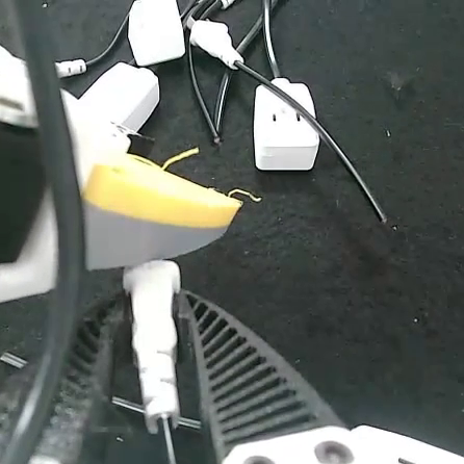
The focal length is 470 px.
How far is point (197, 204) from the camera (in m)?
0.124
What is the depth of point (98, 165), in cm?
10.0
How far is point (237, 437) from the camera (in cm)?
8.1
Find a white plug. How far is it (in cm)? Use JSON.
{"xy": [155, 25], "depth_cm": 26.7}
